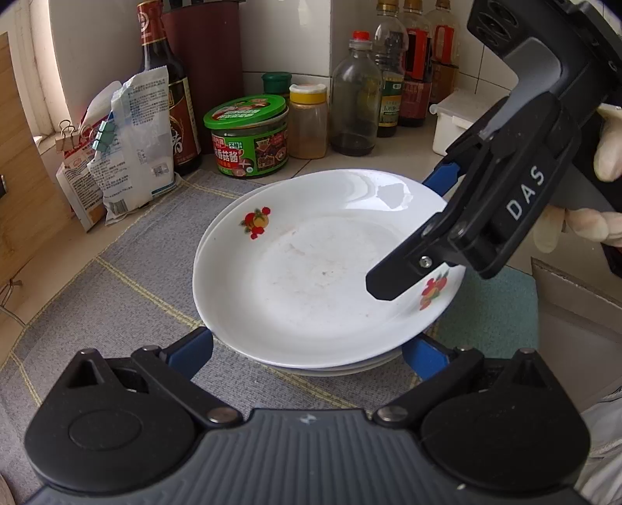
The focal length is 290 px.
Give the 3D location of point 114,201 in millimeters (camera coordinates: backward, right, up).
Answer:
(-275, -222, 70)

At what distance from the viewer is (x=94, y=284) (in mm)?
228

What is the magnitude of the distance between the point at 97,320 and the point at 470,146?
319mm

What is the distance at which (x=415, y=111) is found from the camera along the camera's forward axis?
0.449 m

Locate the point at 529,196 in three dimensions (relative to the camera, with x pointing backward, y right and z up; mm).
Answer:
(-70, 70, 21)

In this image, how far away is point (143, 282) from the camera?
0.758 feet

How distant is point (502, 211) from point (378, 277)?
70 mm

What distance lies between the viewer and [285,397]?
0.556ft

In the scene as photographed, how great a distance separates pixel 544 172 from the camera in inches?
2.68

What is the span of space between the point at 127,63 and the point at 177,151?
0.565 ft

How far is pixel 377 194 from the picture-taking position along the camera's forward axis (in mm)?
217

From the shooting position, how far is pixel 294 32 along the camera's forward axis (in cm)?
30.6

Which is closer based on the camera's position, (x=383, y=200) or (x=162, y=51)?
(x=383, y=200)

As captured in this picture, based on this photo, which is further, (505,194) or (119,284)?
(119,284)

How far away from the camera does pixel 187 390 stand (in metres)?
0.069

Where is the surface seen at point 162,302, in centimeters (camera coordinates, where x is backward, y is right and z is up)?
(-21.7, -12.0, -3.4)

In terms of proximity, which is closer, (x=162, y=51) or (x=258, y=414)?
(x=258, y=414)

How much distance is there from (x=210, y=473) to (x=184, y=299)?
19.7cm

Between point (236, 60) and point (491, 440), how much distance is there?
1.536 feet

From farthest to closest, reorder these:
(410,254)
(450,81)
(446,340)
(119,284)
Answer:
(450,81), (119,284), (446,340), (410,254)

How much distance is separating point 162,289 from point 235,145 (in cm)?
18.0

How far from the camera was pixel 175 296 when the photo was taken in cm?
22.1

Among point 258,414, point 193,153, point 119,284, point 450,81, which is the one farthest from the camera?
point 450,81
